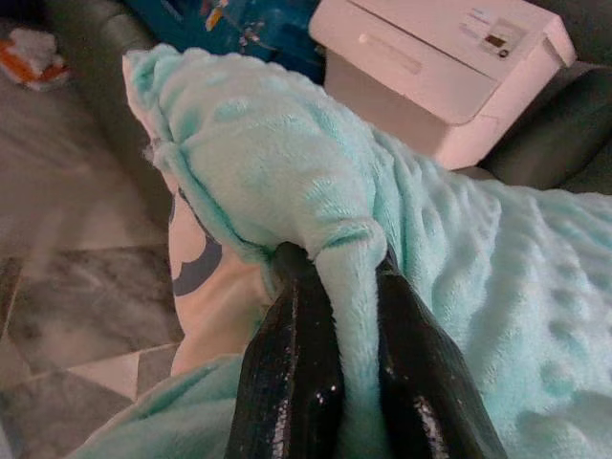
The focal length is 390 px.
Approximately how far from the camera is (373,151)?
5.29 inches

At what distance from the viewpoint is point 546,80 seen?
810mm

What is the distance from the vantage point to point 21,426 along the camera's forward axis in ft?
2.307

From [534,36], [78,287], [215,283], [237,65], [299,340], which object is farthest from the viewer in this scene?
[78,287]

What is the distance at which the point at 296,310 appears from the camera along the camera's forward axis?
2.57 inches

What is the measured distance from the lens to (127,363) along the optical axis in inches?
33.48

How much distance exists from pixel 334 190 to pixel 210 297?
0.218 feet

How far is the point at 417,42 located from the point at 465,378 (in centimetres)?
67.0

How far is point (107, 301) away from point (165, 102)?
91.6 cm

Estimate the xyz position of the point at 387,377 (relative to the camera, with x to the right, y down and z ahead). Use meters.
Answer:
(0.012, 0.023, 0.059)

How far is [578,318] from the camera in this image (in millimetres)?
124

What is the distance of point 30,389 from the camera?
2.451 ft

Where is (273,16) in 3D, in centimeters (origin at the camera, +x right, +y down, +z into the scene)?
(-6.6, -37.9, 69.0)

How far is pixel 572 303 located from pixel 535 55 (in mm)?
620

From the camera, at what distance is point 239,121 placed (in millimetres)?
111

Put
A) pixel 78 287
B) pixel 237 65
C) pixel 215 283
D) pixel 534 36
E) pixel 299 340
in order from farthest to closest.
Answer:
pixel 78 287 > pixel 534 36 > pixel 237 65 > pixel 215 283 > pixel 299 340

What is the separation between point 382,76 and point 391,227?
2.007 ft

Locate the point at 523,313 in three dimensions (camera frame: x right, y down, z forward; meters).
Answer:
(0.060, 0.024, 0.109)

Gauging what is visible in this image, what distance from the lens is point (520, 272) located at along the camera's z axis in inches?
4.98

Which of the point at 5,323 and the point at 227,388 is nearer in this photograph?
the point at 227,388

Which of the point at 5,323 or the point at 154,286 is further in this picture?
the point at 154,286

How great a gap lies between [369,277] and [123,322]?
3.194ft

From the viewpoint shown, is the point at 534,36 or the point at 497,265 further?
the point at 534,36
